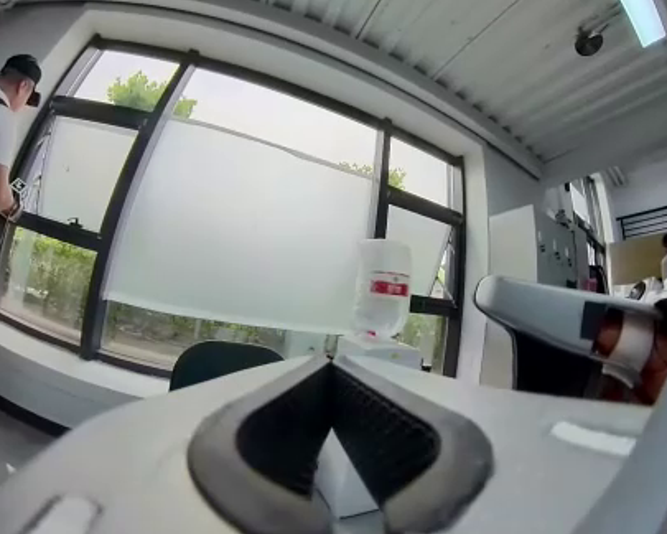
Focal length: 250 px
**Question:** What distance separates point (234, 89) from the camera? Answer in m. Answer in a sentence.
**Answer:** The estimated depth of point (234, 89) from the camera is 1.47 meters.

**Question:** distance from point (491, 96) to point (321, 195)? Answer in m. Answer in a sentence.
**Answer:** Measured in 3D, the distance from point (491, 96) to point (321, 195) is 1.75 meters.

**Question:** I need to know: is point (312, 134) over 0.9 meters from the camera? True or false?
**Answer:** True.

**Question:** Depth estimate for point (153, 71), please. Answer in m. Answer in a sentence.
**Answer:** Relative to the camera, point (153, 71) sits at a depth of 1.25 meters.

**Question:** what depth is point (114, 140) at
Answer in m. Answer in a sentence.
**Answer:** Point (114, 140) sits 1.17 meters from the camera.

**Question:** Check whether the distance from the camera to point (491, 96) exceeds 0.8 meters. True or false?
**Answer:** True.

